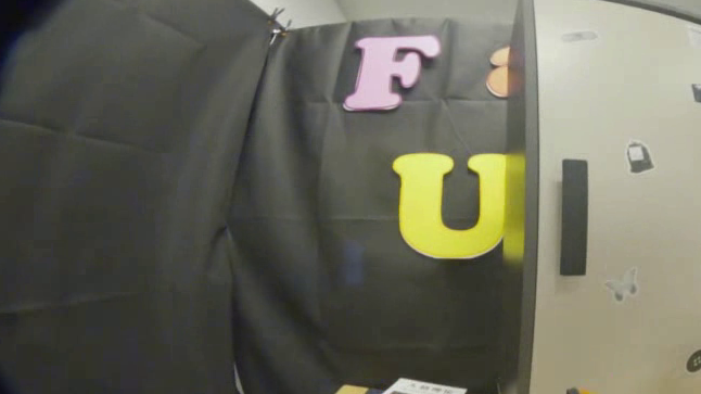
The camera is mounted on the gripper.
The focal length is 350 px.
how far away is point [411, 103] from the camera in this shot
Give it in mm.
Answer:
1071 mm.
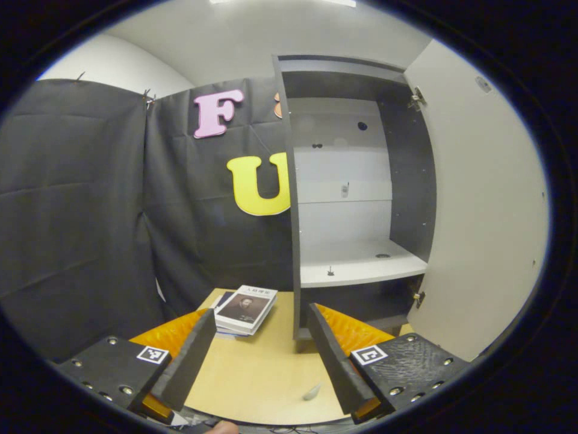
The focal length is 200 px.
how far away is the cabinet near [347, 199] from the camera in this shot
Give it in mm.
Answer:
654 mm.
